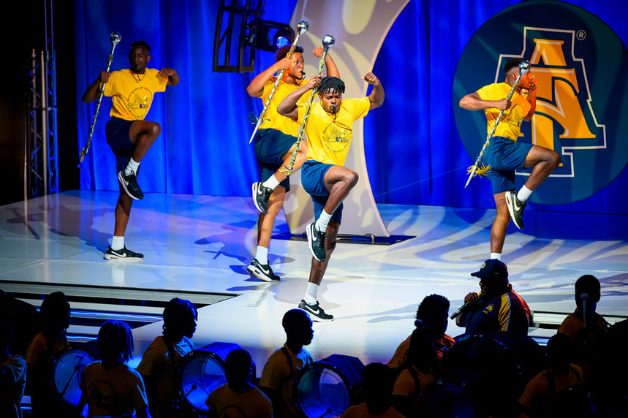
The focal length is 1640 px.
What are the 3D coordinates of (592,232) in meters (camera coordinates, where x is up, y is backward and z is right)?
(-0.25, -17.21, 2.92)

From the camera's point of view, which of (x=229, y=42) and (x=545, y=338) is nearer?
(x=545, y=338)

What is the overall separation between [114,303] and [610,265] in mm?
4462

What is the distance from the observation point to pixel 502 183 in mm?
13095

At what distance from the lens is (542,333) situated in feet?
33.5

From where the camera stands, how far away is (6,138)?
69.3 feet

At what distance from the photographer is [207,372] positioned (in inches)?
271

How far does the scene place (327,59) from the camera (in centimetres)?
1251

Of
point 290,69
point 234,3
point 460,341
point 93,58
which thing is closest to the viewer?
point 460,341

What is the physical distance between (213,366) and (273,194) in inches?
263

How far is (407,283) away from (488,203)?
8.32 meters

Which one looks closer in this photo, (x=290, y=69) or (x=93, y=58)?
(x=290, y=69)

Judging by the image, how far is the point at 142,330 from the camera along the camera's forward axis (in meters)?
10.3

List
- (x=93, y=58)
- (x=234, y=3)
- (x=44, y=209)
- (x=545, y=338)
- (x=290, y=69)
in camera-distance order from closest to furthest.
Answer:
(x=545, y=338) → (x=290, y=69) → (x=234, y=3) → (x=44, y=209) → (x=93, y=58)

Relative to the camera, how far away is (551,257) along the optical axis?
14.7 metres

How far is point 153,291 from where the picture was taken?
12.3 m

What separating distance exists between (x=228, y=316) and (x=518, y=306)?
316 centimetres

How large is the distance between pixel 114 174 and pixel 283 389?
17546 mm

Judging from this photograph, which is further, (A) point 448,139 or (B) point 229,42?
(A) point 448,139

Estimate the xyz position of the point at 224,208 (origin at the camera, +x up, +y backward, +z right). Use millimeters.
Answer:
(5, -20671, -1122)

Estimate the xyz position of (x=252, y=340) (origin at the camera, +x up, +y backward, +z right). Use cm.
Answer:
(-79, -978, -37)

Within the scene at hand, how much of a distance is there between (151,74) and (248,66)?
172 cm

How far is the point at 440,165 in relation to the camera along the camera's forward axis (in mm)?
21126
